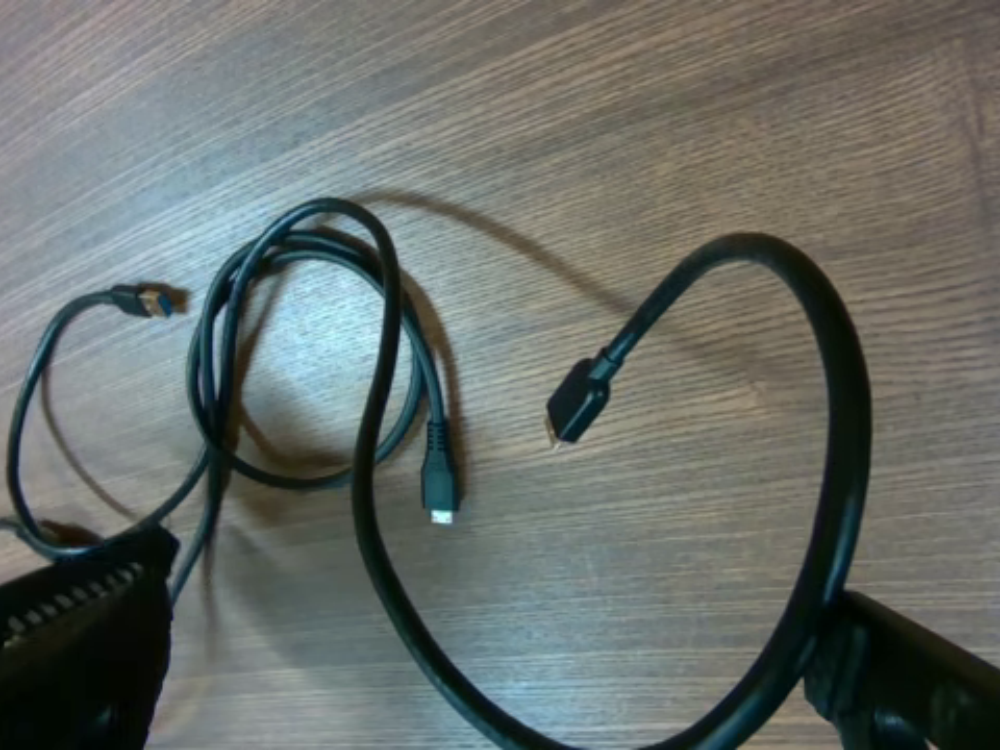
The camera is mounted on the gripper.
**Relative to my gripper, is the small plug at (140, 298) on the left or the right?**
left

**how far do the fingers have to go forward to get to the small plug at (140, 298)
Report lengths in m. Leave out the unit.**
0.232

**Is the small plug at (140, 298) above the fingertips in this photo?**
yes

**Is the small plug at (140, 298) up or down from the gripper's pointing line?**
down

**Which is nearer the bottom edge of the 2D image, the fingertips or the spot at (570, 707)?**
the spot at (570, 707)

